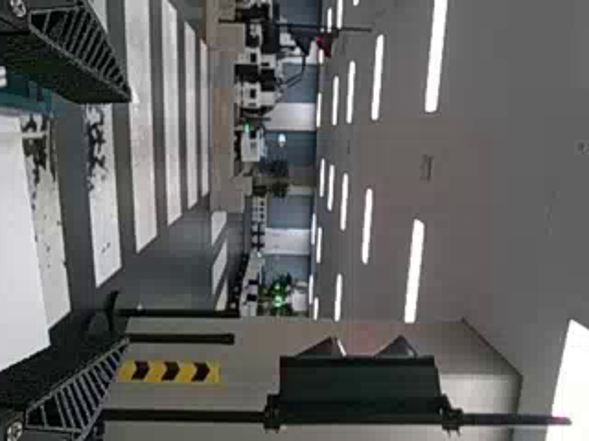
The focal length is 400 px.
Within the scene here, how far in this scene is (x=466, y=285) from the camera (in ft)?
10.766

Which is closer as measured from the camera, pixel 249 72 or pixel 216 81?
pixel 216 81

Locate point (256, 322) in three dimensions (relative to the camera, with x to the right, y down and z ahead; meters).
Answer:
(-0.303, 0.818, 3.191)

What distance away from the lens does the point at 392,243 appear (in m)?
5.307

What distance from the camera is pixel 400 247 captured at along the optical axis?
5.013 metres

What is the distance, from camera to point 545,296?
233.6 cm

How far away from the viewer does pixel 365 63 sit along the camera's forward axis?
7147mm

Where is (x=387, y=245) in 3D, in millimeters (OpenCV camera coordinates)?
(1277, 341, 5559)

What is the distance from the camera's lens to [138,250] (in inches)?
128.41

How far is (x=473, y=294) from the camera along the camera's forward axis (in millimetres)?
3167

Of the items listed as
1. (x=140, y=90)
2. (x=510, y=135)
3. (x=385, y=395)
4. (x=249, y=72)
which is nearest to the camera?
(x=385, y=395)

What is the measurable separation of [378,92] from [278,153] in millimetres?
8180

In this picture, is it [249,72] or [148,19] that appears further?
[249,72]

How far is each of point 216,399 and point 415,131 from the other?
352.0 centimetres

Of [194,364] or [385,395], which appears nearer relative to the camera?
[385,395]

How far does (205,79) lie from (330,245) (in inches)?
234.75

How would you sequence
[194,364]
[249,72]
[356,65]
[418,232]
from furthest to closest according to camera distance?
[249,72]
[356,65]
[418,232]
[194,364]

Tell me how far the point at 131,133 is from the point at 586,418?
3284 mm

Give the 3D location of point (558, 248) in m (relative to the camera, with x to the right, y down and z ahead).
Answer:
(1.459, 0.157, 2.245)

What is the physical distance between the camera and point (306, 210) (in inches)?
568.25

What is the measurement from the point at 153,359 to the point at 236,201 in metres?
4.453

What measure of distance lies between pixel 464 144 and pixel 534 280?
4.502ft

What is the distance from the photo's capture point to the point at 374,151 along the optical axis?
6.401 metres
